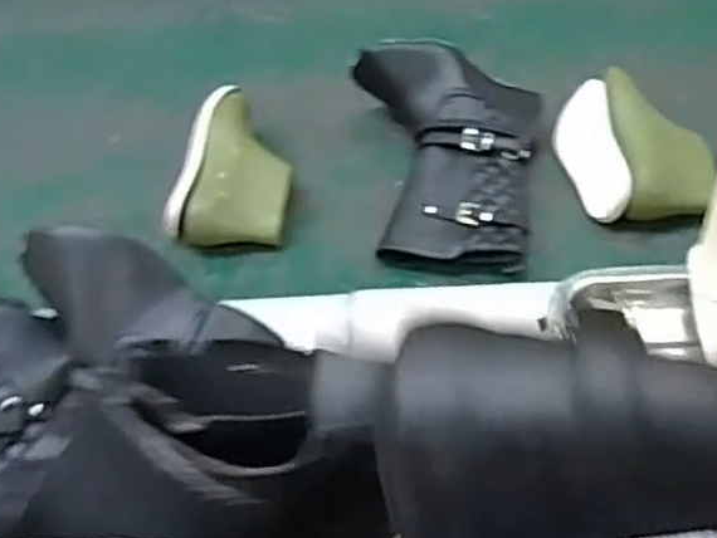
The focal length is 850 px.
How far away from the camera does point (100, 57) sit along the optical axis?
945mm

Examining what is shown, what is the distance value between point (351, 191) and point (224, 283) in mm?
138

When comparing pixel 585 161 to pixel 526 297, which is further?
pixel 585 161

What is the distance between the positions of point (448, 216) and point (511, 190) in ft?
0.209

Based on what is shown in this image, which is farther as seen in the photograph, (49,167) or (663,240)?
(49,167)

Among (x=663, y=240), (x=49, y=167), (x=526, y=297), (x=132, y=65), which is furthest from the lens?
(x=132, y=65)

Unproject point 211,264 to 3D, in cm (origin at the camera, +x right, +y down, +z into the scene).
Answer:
(-12.0, -0.4, 72.7)

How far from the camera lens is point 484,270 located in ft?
2.182

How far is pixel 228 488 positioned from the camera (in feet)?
0.781

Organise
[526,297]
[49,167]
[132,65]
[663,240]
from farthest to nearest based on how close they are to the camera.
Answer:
[132,65] > [49,167] > [663,240] > [526,297]

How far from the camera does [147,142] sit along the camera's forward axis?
836mm

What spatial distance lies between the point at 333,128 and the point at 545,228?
0.231m

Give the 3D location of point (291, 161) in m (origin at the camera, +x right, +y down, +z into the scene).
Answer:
(-0.059, -0.099, 0.785)

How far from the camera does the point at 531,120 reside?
76.1 cm

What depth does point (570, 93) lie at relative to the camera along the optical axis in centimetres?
77.7

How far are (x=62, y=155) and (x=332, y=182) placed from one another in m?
0.269

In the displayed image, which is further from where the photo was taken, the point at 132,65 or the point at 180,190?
the point at 132,65

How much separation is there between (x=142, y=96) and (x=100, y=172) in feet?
0.378

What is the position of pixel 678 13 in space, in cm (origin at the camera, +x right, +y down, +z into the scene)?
(35.6, -28.4, 91.1)

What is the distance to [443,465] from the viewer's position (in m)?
0.147

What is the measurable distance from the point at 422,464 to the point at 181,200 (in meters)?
0.610

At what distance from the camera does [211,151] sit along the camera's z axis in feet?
2.466

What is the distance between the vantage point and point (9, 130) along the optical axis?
2.854ft
